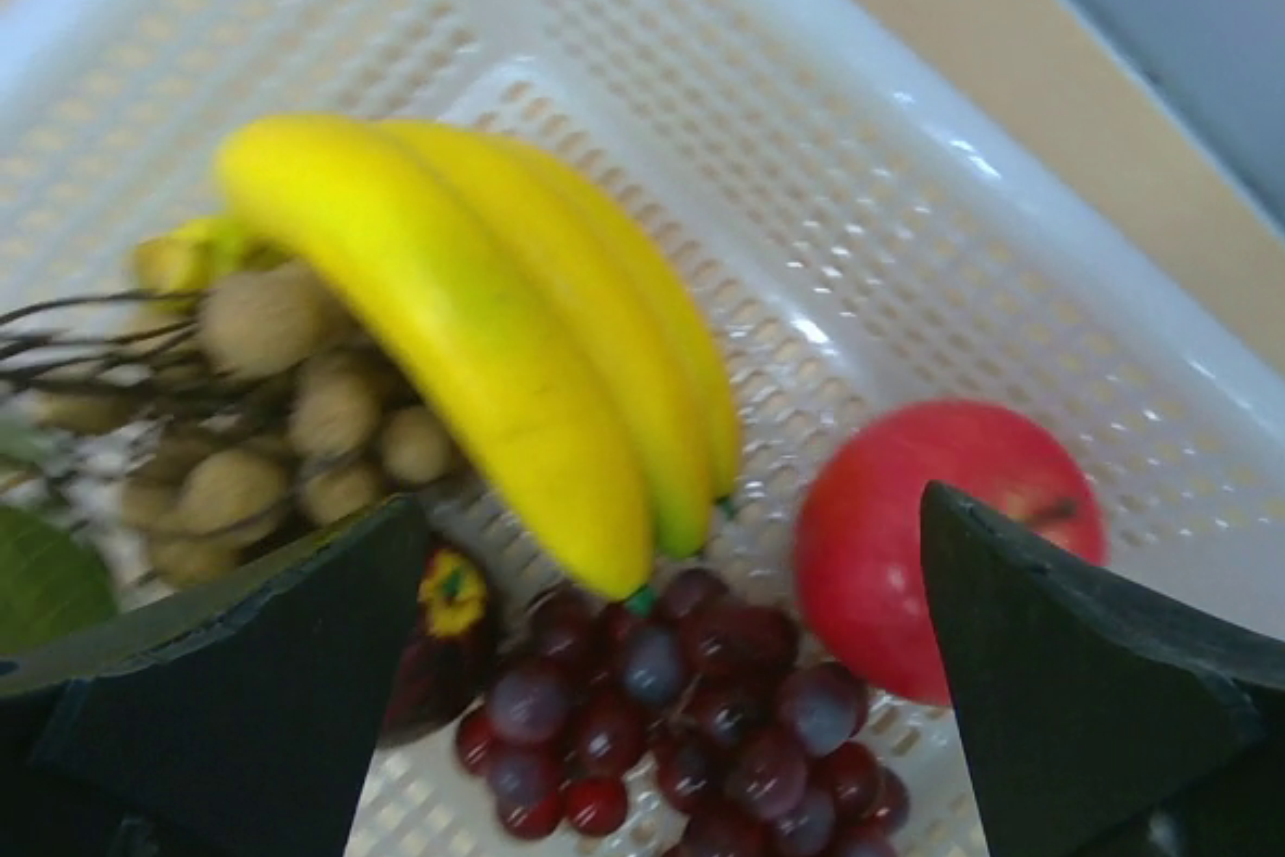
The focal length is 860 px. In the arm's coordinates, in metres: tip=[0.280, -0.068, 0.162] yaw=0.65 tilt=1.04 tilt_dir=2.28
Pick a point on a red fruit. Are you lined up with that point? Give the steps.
Red fruit: pixel (595, 803)
Spot straight below the gripper: (711, 520)
Gap right in the image ≈ -0.034 m
Gap up in the image ≈ -0.076 m
Image right, in the arm's axes = (cos(yaw), sin(yaw)) = (cos(0.65), sin(0.65)) = (0.796, 0.605)
Image up, in the arm's axes = (-sin(yaw), cos(yaw)) = (-0.605, 0.796)
Move = gap right × image right + gap up × image up = -0.034 × (0.796, 0.605) + (-0.076) × (-0.605, 0.796) = (0.019, -0.081) m
Goal = tip + move = (0.280, -0.068) + (0.019, -0.081) = (0.299, -0.149) m
Distance to move = √(0.019² + (-0.081)²) = 0.083 m
Lined up (within 0.02 m)? 0.083 ≥ 0.02, so no
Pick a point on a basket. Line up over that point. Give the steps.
Basket: pixel (880, 257)
Spot straight below the gripper: (711, 520)
Gap right in the image ≈ 0.047 m
Gap up in the image ≈ 0.071 m
Image right, in the arm's axes = (cos(yaw), sin(yaw)) = (cos(0.65), sin(0.65)) = (0.796, 0.605)
Image up, in the arm's axes = (-sin(yaw), cos(yaw)) = (-0.605, 0.796)
Move = gap right × image right + gap up × image up = 0.047 × (0.796, 0.605) + 0.071 × (-0.605, 0.796) = (-0.006, 0.085) m
Goal = tip + move = (0.280, -0.068) + (-0.006, 0.085) = (0.274, 0.017) m
Distance to move = √((-0.006)² + 0.085²) = 0.085 m
Lined up before the move (within 0.02 m)? 0.085 ≥ 0.02, so no
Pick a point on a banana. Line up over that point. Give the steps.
Banana: pixel (320, 185)
Spot straight below the gripper: (711, 520)
Gap right in the image ≈ -0.082 m
Gap up in the image ≈ 0.075 m
Image right, in the arm's axes = (cos(yaw), sin(yaw)) = (cos(0.65), sin(0.65)) = (0.796, 0.605)
Image up, in the arm's axes = (-sin(yaw), cos(yaw)) = (-0.605, 0.796)
Move = gap right × image right + gap up × image up = -0.082 × (0.796, 0.605) + 0.075 × (-0.605, 0.796) = (-0.111, 0.010) m
Goal = tip + move = (0.280, -0.068) + (-0.111, 0.010) = (0.169, -0.058) m
Distance to move = √((-0.111)² + 0.010²) = 0.111 m
Lined up before the move (within 0.02 m)? 0.111 ≥ 0.02, so no
